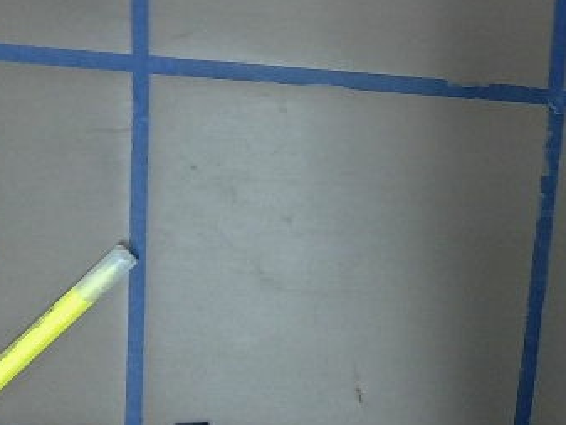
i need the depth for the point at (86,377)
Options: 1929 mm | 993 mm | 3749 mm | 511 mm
511 mm

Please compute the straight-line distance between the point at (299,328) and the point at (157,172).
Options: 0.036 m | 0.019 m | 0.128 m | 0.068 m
0.128 m

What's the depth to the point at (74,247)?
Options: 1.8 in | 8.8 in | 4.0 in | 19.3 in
19.3 in

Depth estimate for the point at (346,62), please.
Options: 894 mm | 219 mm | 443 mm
443 mm

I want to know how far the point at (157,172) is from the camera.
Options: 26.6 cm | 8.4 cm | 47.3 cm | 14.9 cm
47.3 cm

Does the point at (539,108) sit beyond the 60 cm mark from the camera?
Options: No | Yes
No

